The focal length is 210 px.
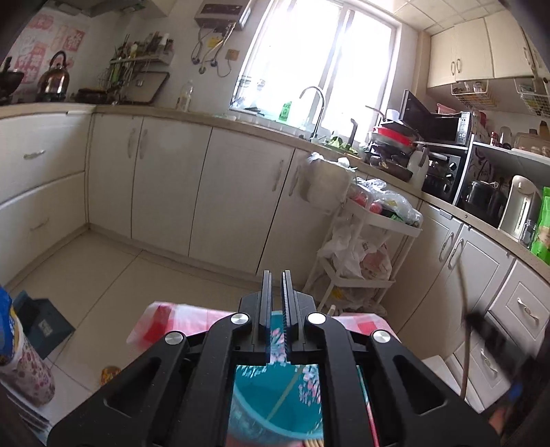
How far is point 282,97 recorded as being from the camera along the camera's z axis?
1331 millimetres

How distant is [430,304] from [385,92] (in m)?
1.55

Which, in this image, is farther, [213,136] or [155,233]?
[155,233]

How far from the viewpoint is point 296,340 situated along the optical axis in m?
0.07

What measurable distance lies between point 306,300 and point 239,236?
0.94m

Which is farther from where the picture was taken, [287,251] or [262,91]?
[262,91]

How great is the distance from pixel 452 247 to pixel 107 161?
175.4cm

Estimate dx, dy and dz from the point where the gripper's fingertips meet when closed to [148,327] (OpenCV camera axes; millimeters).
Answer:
(-266, 187, 222)

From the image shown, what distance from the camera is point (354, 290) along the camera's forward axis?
94.0 cm

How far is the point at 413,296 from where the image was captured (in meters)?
0.85

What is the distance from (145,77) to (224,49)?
0.61 meters

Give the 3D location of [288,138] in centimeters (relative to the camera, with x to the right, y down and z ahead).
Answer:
(6.3, -36.6, 85.9)

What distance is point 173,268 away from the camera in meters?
1.05

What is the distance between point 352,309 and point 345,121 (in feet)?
4.19

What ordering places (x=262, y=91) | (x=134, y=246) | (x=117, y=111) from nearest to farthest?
(x=117, y=111), (x=134, y=246), (x=262, y=91)

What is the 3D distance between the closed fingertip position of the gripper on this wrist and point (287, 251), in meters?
0.93

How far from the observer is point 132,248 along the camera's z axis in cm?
104.7

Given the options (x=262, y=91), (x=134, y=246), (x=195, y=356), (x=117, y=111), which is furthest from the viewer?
(x=262, y=91)

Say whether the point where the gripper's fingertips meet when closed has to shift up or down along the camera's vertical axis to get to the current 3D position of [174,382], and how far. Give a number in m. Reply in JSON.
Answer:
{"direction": "down", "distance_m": 0.017}

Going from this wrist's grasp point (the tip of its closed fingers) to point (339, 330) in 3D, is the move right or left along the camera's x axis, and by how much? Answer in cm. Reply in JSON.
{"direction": "right", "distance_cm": 2.7}

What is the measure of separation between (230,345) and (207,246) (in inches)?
40.84

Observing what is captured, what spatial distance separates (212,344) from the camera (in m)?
0.07

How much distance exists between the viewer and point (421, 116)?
1.09 metres

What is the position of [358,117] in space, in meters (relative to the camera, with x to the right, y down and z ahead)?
(0.653, -0.813, 1.392)

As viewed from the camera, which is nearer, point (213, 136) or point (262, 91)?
point (213, 136)

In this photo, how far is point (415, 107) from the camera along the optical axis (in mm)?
1045

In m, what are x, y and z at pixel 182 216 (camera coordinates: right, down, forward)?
(-0.454, -0.036, 0.982)
